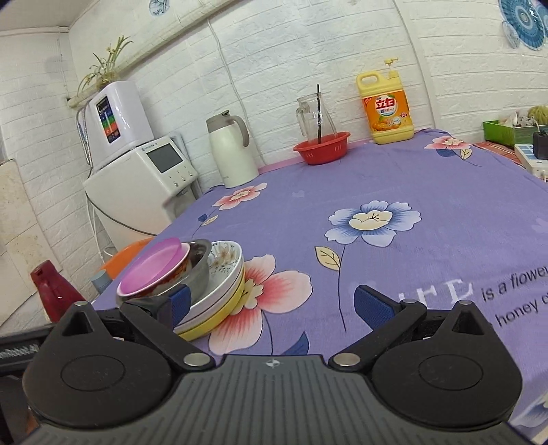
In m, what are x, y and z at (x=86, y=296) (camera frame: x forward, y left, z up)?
(0.854, 0.820, -0.323)

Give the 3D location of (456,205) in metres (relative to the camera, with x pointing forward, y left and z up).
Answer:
(0.291, -0.256, 0.024)

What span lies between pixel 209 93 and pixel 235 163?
31.8 centimetres

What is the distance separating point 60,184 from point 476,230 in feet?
4.415

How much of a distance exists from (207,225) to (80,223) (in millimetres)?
800

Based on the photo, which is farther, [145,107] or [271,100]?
[145,107]

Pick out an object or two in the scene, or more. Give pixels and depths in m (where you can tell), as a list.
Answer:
- purple tablecloth [394,192]: 0.400 m
- stacked dishes [206,277]

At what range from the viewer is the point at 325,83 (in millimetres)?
769

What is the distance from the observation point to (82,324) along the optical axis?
65 millimetres

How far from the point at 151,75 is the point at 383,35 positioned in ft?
2.985

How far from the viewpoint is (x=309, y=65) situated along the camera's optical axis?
2.462 feet

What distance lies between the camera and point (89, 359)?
1.78 inches

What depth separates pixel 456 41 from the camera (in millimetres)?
559

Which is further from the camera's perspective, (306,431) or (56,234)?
(56,234)

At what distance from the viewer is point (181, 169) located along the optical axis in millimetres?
914

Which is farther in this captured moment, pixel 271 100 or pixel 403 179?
pixel 271 100

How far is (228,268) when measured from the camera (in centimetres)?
27.9

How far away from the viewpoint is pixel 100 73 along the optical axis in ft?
2.389
